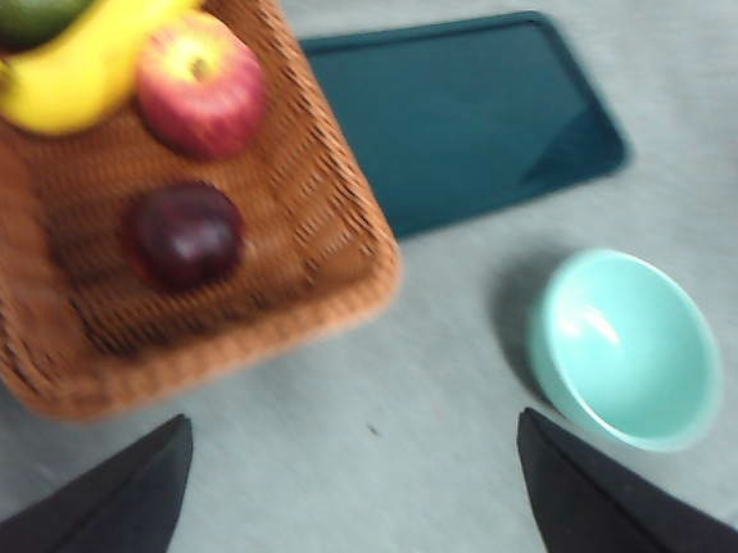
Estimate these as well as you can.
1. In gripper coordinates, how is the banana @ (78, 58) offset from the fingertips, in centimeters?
It's 14.8 centimeters left, 7.6 centimeters up and 22.8 centimeters forward.
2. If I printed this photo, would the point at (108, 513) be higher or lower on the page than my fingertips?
The point at (108, 513) is lower in the photo.
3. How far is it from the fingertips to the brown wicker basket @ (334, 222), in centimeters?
22.5 centimeters.
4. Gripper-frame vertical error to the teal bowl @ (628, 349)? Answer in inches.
Go 4.5 inches down.
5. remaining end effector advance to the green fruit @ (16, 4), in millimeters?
239 millimeters in the pointing direction.
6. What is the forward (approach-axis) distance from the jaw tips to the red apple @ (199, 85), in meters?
Estimated 0.217 meters.
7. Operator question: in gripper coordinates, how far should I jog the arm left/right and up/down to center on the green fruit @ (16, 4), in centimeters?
Move 18.3 centimeters left and 10.4 centimeters up.
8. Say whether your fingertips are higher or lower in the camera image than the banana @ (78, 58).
In the camera image, the fingertips appear lower than the banana @ (78, 58).
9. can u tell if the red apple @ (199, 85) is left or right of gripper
Left, I think.
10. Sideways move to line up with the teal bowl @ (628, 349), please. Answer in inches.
From here, 7.5 inches right.
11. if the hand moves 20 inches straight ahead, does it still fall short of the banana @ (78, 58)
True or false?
False.
